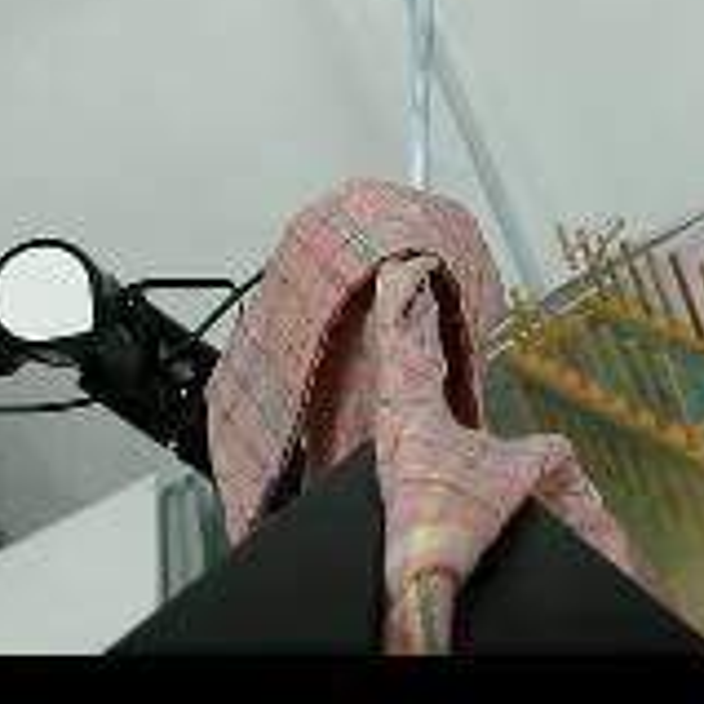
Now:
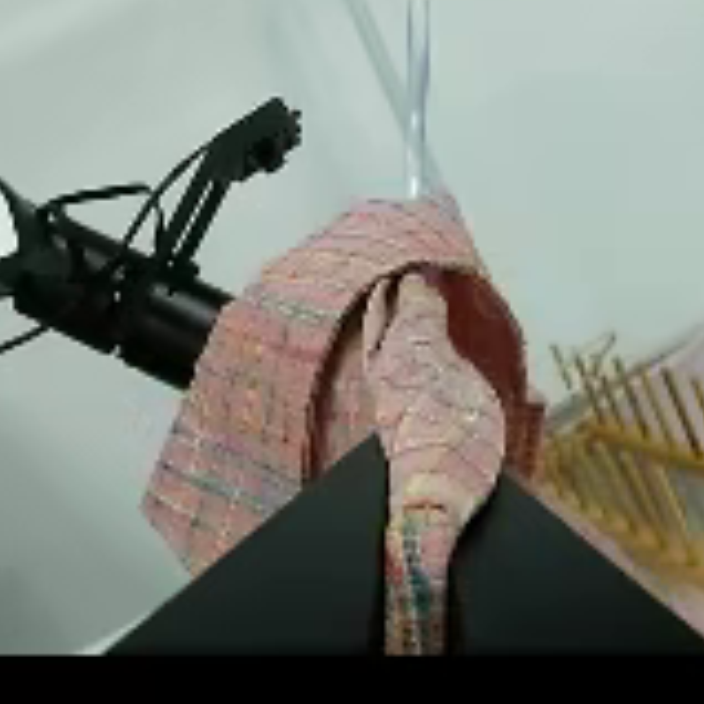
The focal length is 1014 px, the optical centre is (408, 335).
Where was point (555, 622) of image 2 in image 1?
on the gripper
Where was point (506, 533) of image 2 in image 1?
on the gripper
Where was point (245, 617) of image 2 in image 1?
on the gripper
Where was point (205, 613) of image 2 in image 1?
on the gripper
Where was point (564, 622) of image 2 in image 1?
on the gripper
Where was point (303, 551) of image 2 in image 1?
on the gripper
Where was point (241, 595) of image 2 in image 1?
on the gripper
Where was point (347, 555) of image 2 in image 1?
on the gripper
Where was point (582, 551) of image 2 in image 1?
on the gripper
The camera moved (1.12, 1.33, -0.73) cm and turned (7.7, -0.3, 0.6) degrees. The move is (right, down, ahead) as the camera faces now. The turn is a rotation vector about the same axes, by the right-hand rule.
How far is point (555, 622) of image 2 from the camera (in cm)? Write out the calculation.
Same point in image 1: it moves with the camera, so can't triangulate
Depth by eye ≈ 9.8 cm
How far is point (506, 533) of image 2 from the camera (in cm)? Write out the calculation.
Same point in image 1: it moves with the camera, so can't triangulate
Depth by eye ≈ 11.8 cm
